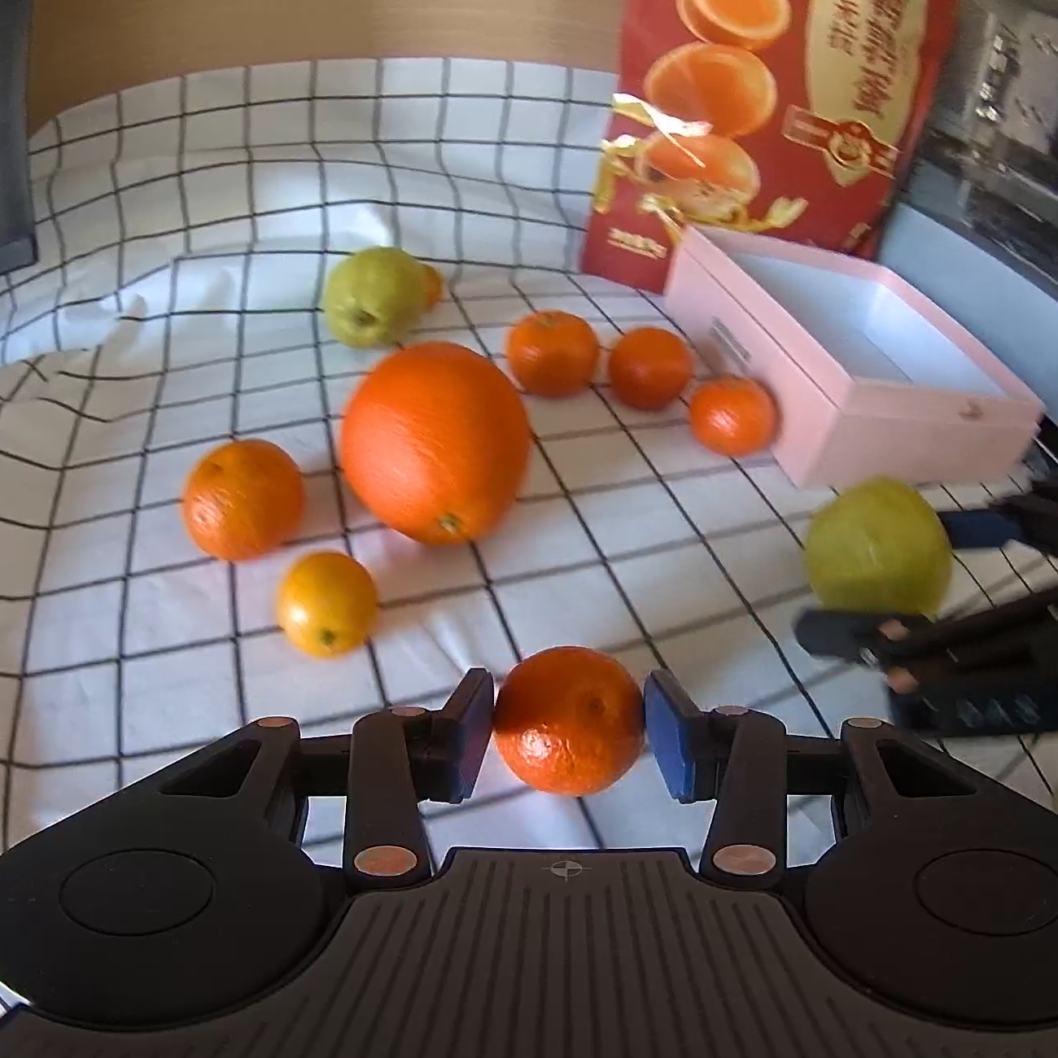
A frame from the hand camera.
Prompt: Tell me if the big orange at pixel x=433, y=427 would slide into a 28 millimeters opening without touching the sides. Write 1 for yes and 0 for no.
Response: 0

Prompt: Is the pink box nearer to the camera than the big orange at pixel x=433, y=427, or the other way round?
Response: The big orange, by the look of it.

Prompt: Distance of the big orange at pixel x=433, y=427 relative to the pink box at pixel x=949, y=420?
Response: About 270 millimeters, straight-line.

